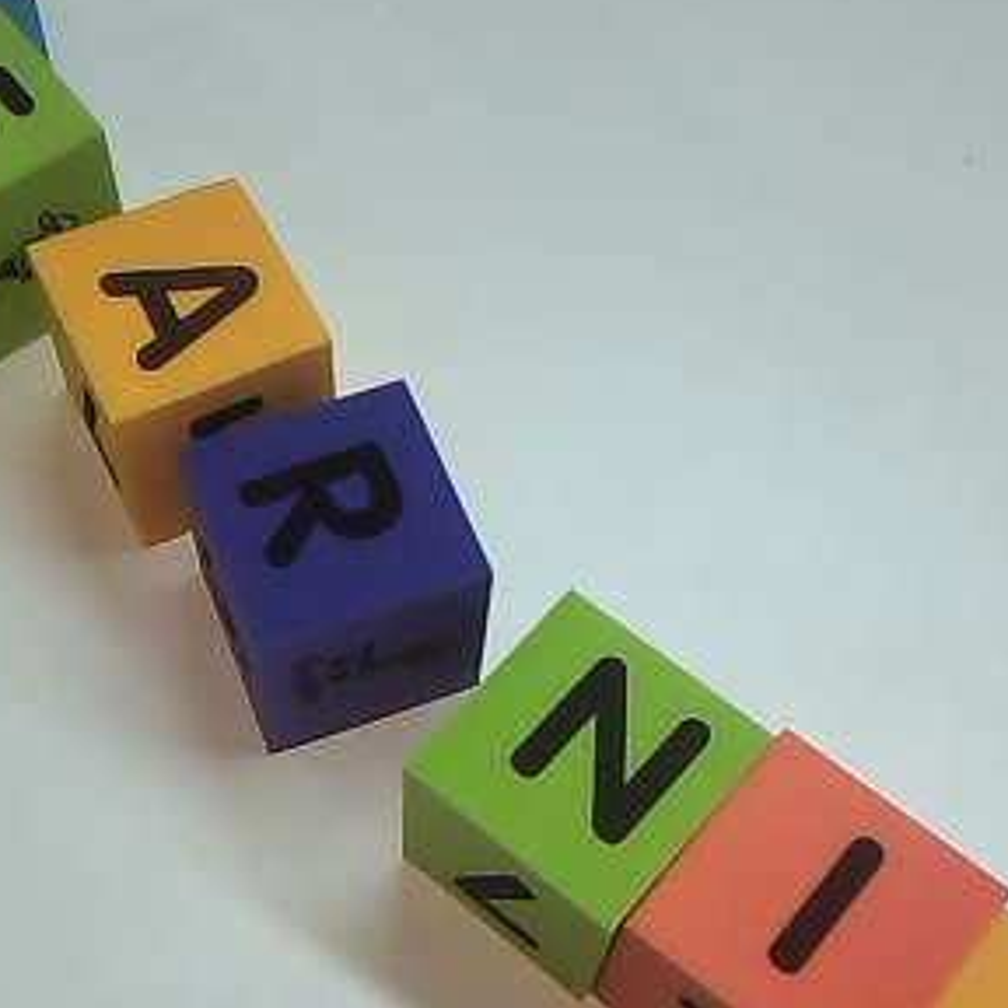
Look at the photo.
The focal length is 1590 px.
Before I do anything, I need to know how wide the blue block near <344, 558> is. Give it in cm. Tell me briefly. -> The blue block near <344, 558> is approximately 5.2 centimetres in width.
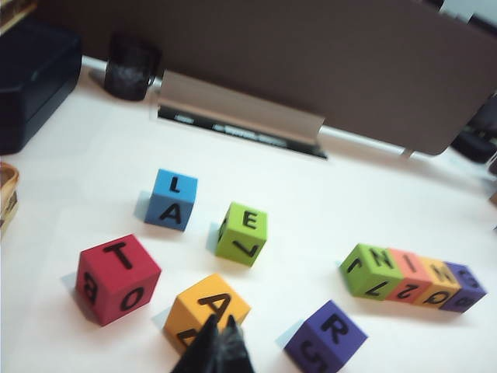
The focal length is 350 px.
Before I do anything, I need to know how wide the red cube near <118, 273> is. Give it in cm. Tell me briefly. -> The red cube near <118, 273> is approximately 7.1 centimetres in width.
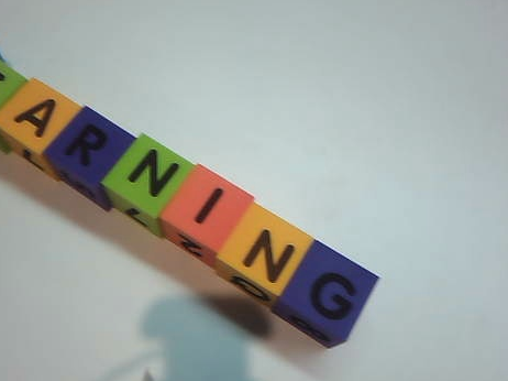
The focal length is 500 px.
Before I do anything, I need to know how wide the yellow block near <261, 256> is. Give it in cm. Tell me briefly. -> The yellow block near <261, 256> is approximately 5.0 centimetres in width.
